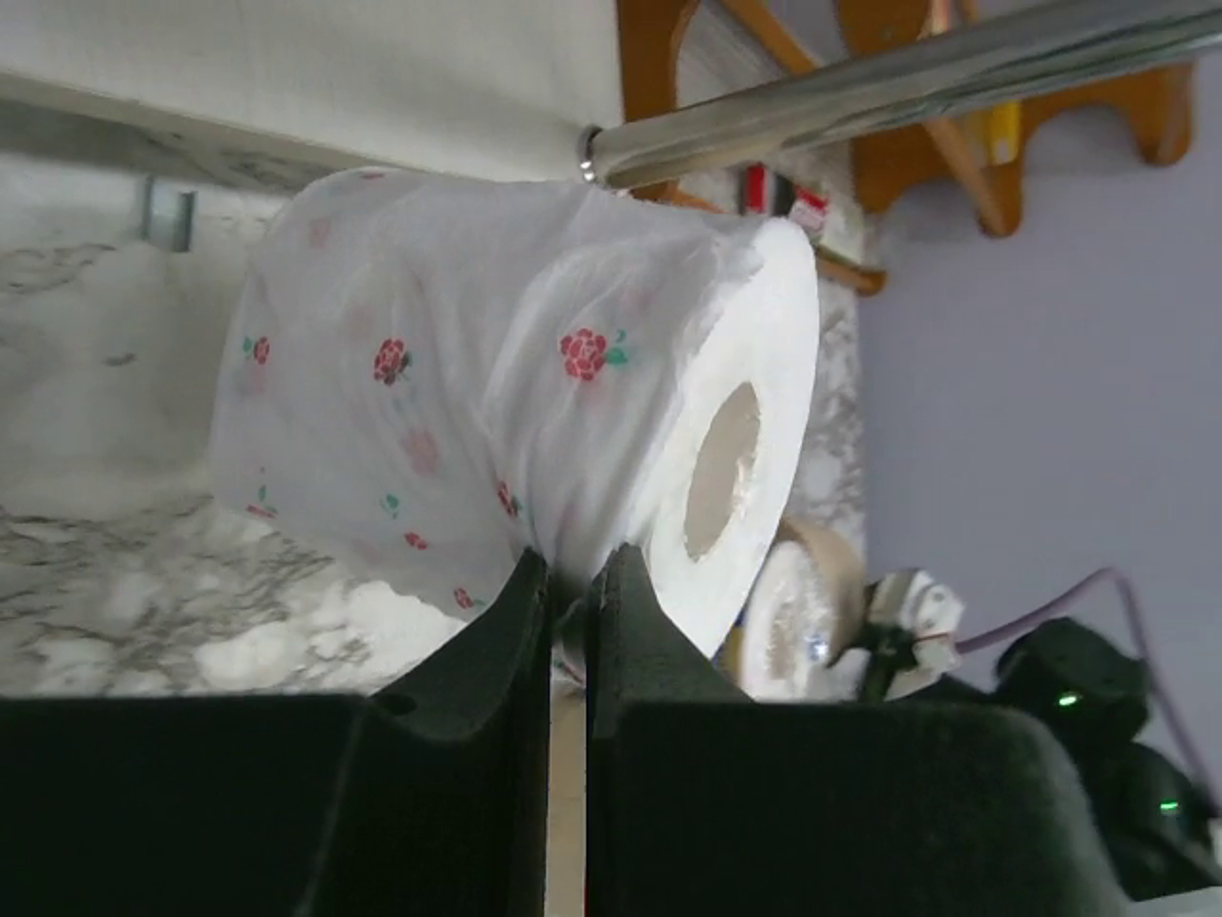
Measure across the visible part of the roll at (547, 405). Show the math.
True size ~ 14.2 cm
Endpoints: (226, 348), (799, 450)
Apparent size = sqrt((799 - 226)**2 + (450 - 348)**2) = 582 px
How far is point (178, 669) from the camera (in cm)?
24.0
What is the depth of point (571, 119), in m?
0.30
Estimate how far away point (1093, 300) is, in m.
0.73
